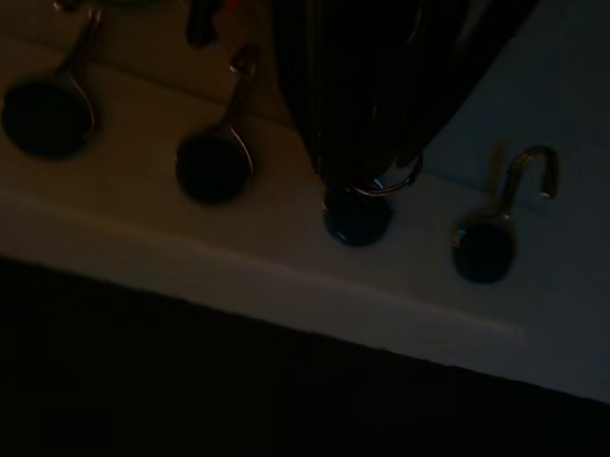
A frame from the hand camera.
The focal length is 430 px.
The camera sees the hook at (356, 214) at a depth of 150 mm.
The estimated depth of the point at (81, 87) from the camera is 129 mm.
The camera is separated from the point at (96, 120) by 131 mm.
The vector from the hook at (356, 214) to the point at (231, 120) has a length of 53 mm.
